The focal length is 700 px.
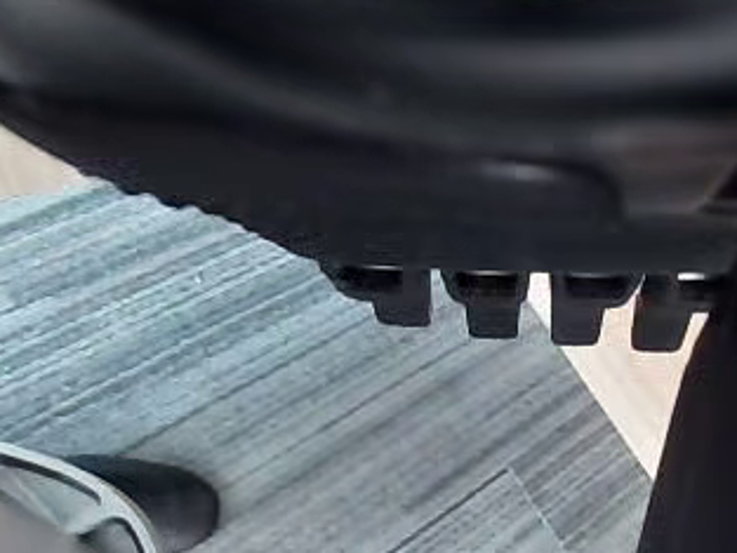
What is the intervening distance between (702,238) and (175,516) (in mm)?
547

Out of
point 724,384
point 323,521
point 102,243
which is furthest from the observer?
point 102,243

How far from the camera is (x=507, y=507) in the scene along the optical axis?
1.943 feet

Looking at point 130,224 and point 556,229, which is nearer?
point 556,229

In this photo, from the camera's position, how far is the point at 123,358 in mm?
599

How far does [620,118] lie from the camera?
47mm

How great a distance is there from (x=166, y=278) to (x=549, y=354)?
0.332 metres

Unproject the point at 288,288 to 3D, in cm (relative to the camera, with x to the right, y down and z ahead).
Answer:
(-6.5, 1.2, 63.6)

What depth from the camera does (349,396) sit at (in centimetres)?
60.9

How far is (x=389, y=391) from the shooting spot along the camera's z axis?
615 mm

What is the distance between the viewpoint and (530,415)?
624 millimetres

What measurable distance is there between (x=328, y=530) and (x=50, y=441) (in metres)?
0.208

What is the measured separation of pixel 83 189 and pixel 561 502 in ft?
1.541

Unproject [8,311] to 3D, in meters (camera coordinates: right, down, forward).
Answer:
(-0.258, 0.032, 0.601)

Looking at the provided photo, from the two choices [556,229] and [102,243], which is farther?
[102,243]

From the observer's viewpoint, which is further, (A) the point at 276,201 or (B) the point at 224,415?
(B) the point at 224,415

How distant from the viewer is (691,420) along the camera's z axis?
0.059 m

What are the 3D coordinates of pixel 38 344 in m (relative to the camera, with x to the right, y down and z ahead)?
(-0.238, 0.056, 0.595)

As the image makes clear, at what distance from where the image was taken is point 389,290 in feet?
0.408

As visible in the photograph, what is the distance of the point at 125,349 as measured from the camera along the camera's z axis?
601 millimetres

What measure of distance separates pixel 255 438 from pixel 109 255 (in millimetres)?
182

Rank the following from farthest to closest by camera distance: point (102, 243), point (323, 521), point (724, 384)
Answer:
1. point (102, 243)
2. point (323, 521)
3. point (724, 384)

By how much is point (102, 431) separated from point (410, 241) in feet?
1.817
